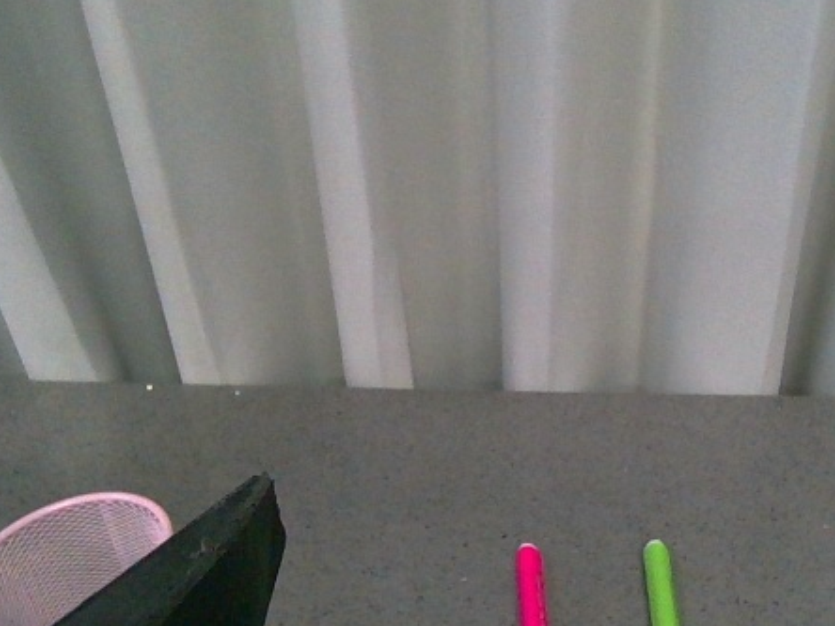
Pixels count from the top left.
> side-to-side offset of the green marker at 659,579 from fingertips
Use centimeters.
right by 7.8 cm
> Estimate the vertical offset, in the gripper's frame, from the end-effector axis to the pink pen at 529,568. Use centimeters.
down by 28.7 cm
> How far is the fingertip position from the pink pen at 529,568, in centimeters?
around 38.2 cm
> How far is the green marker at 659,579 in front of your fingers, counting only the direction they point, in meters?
around 0.242 m
